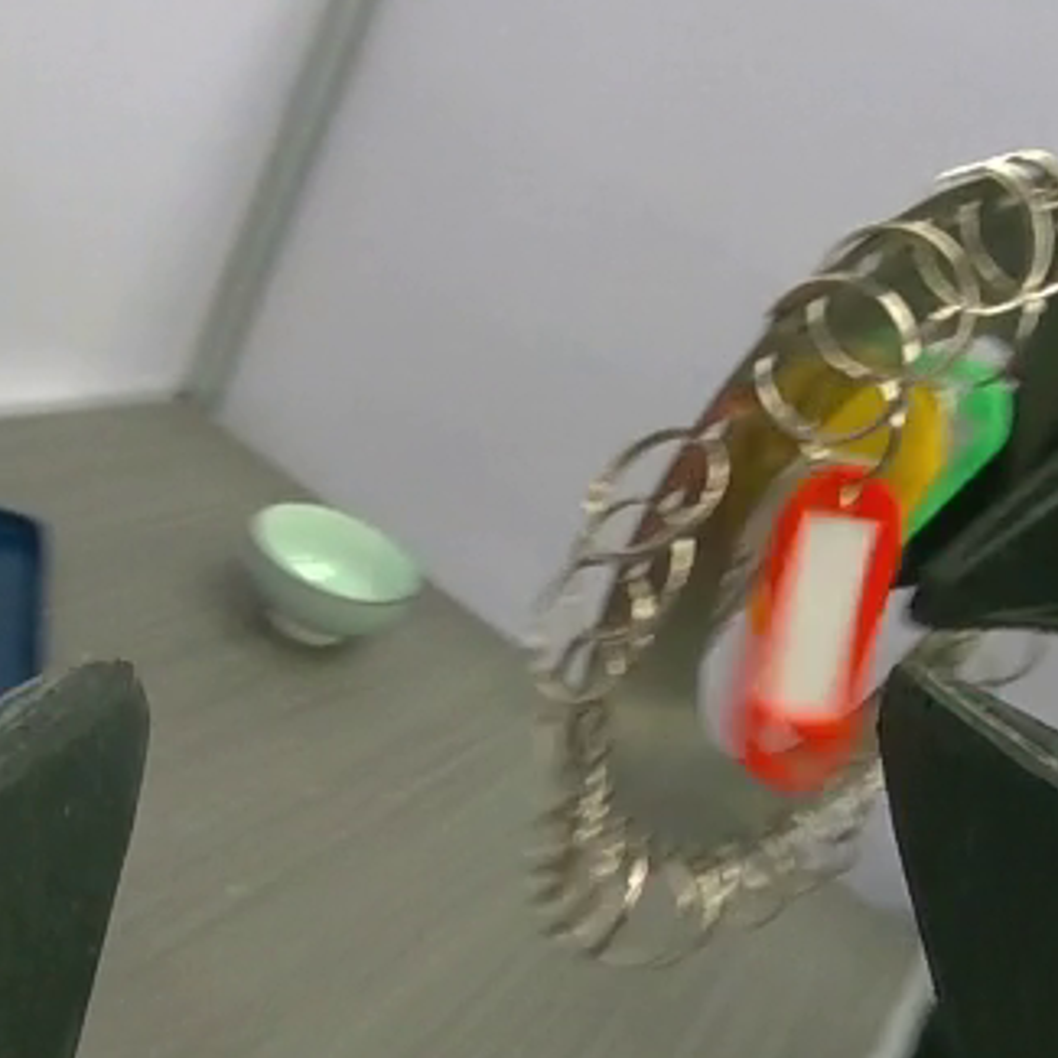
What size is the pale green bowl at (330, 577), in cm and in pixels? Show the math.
Actual size ≈ 10.3 cm
Opposite edges: (248, 541), (400, 616)
Size in the image = √((400 - 248)² + (616 - 541)²) = 169 px
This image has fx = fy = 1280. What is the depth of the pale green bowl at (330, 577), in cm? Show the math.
Depth = focal length · actual size / size in the image = 1280 · 10.3 / 169 = 78.0 cm
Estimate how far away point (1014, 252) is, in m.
0.189
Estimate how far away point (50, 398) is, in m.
0.938
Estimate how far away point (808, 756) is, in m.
0.185
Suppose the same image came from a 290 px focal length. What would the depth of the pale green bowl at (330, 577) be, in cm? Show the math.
Depth = focal length · actual size / size in the image = 290 · 10.3 / 169 = 17.7 cm
